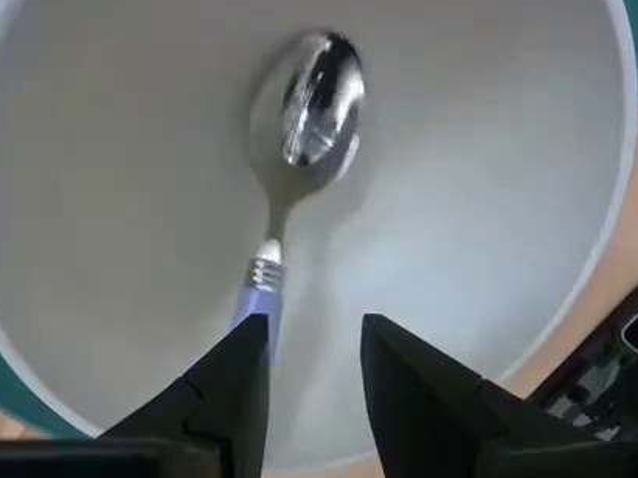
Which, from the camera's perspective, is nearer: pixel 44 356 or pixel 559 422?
pixel 559 422

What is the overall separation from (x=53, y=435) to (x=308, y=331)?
9.7 cm

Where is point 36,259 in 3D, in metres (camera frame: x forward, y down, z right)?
(0.106, 0.005, -0.063)

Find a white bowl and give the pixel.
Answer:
(89, 202)

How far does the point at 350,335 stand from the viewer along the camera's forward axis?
6.58 inches

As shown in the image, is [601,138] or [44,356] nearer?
[44,356]

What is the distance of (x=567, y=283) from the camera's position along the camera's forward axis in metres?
0.143

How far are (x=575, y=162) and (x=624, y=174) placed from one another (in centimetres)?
1.2

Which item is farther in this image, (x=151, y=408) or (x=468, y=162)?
(x=468, y=162)

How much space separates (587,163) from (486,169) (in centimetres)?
2.7

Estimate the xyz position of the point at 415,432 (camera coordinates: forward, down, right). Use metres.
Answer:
(0.076, 0.029, 0.014)

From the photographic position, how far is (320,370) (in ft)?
0.531

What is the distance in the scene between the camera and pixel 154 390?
0.132m

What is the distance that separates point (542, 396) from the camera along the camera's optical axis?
292 mm

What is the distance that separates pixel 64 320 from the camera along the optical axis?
0.375 ft

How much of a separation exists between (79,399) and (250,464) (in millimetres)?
59

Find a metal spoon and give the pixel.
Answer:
(306, 101)

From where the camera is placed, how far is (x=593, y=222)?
0.451ft

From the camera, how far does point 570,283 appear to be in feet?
0.468
